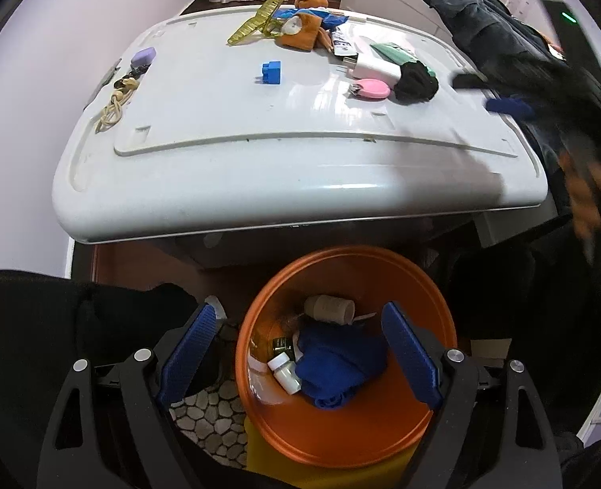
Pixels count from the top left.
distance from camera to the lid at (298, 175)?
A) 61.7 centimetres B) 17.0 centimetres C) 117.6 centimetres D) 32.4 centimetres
B) 17.0 centimetres
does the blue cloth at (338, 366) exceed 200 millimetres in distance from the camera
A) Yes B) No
A) Yes
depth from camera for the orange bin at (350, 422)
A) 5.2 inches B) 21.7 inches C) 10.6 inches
C) 10.6 inches
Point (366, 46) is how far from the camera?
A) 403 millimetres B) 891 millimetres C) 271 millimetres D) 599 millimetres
C) 271 millimetres
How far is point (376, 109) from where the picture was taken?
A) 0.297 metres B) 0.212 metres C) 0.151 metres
B) 0.212 metres
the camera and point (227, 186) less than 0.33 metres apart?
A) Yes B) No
A) Yes
